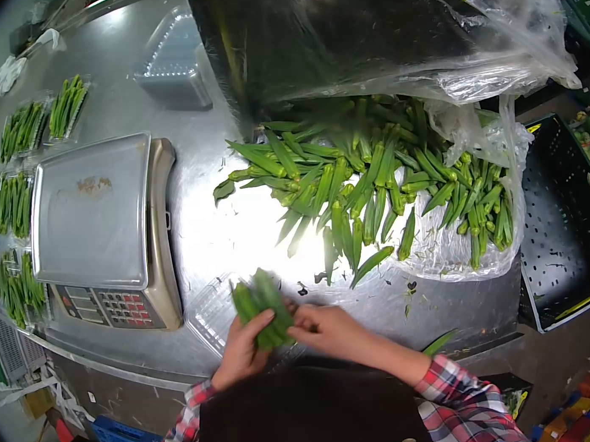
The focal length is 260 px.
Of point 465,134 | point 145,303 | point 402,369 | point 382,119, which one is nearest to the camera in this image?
point 402,369

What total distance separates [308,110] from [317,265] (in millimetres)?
270

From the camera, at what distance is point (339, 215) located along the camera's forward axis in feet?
1.410

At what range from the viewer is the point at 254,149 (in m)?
0.418

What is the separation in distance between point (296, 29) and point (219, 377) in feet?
1.361

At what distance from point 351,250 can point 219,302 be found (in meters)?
0.253

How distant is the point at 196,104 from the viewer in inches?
17.91

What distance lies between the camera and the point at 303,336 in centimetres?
32.3

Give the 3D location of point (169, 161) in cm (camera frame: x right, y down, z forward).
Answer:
(-22.4, -10.2, 41.3)

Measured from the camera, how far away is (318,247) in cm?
44.5

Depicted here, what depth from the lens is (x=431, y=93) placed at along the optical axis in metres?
0.226

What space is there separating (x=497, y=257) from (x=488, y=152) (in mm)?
247

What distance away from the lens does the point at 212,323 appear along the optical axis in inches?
16.99

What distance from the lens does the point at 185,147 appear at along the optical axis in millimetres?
460

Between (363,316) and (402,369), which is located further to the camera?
(363,316)

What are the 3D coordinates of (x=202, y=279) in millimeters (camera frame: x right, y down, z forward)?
(-169, 104, 443)

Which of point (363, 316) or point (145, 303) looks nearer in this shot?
point (145, 303)

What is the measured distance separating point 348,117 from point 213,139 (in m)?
0.250

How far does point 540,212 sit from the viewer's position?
2.020 feet

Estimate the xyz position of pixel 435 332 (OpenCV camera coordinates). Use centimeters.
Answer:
(27.5, 22.8, 43.5)

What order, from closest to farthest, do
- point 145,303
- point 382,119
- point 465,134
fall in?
1. point 465,134
2. point 145,303
3. point 382,119

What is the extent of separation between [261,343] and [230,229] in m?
0.203

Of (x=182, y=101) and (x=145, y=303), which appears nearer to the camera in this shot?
(x=145, y=303)
